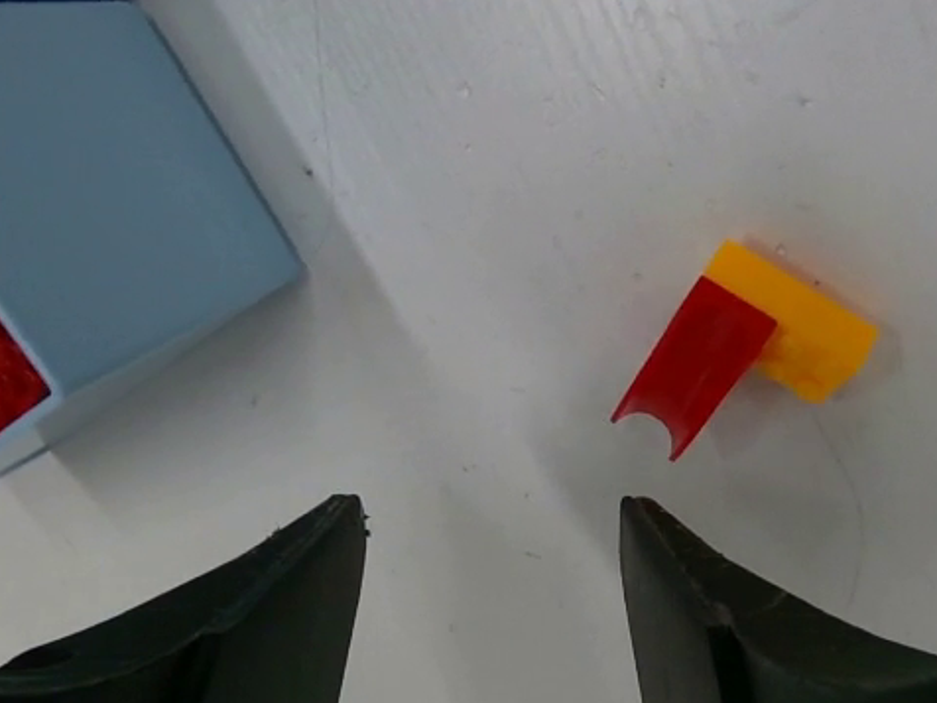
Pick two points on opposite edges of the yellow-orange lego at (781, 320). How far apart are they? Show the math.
True size ≈ 1.6 cm
Endpoints: (756, 363), (804, 284)
Size in the image = √((804 - 756)² + (363 - 284)²) = 92 px
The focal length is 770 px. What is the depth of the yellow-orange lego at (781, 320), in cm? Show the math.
Depth = focal length · true size / size in the image = 770 · 1.6 / 92 = 13.4 cm
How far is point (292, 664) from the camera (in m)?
0.10
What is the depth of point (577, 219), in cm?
15.5
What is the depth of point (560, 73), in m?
0.14
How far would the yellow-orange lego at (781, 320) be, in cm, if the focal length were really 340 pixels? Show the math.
Depth = focal length · true size / size in the image = 340 · 1.6 / 92 = 5.9 cm
